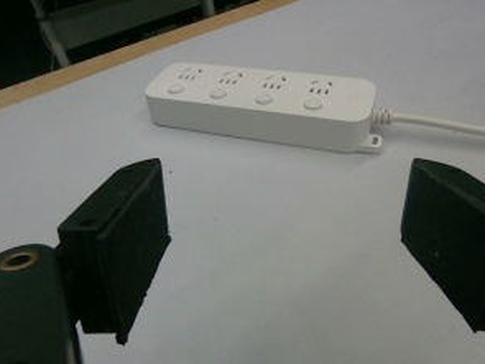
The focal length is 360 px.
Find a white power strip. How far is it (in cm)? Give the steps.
Position in the image: (296, 109)
Endpoints: (146, 94), (370, 117)
Size in pixels = sqrt((370 - 146)^2 + (117 - 94)^2) = 225 px
True size ≈ 19.4 cm
Depth = focal length * true size / size in pixels = 360 * 19.4 / 225 = 31.0 cm
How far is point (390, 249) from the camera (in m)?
0.221
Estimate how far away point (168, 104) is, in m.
0.316
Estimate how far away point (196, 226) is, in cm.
24.7
